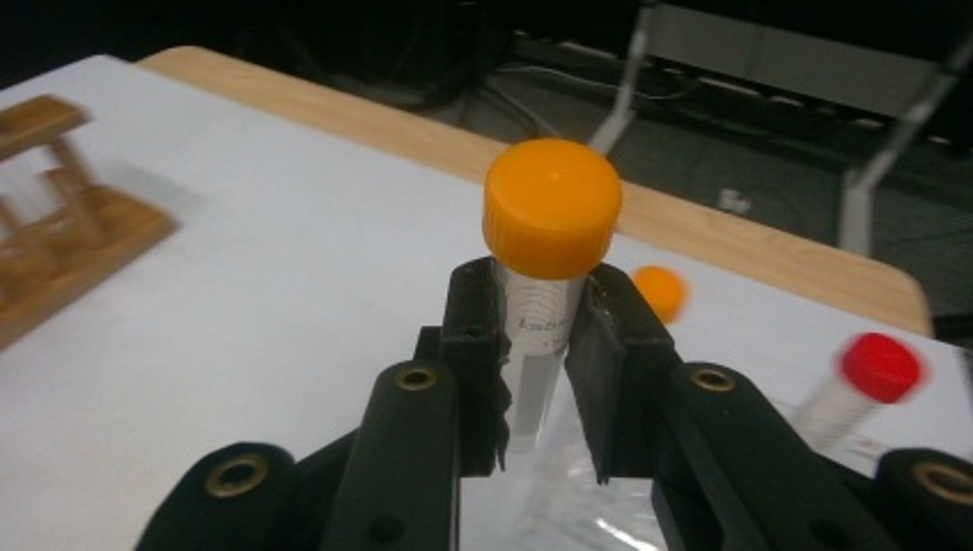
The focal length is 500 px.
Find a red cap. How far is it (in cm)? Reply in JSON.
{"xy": [882, 370], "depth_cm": 15.0}
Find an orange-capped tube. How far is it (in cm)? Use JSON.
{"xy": [551, 189], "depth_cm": 6.0}
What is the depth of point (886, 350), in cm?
15.4
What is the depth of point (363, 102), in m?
0.532
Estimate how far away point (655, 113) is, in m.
1.758
